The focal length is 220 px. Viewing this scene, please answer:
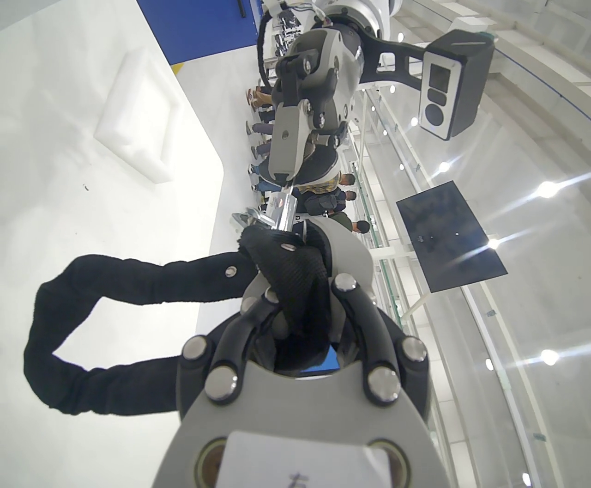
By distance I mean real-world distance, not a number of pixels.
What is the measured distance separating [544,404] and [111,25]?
4506mm

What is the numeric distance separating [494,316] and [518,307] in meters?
0.426

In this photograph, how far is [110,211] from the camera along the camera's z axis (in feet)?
1.208

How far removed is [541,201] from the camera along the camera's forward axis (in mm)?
2493

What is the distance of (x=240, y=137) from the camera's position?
3.295 meters

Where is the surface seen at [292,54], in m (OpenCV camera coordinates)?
(-0.010, -0.116, 0.139)

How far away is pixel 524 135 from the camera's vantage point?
2651 mm

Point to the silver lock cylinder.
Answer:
[284, 210]

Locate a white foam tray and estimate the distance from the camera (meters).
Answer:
[137, 120], 0.383 meters

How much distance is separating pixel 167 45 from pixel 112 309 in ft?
5.435

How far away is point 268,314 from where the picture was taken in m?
0.080

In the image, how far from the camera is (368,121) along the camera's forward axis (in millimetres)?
5945

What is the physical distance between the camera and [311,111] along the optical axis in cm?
14.8

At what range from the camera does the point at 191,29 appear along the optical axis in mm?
1198

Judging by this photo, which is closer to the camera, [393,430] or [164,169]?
[393,430]

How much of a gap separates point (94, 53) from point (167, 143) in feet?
0.640

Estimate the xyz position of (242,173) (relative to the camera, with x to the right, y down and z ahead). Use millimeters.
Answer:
(-912, -861, 3182)

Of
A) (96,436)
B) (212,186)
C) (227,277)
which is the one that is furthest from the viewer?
(212,186)

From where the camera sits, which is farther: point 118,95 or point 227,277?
point 118,95
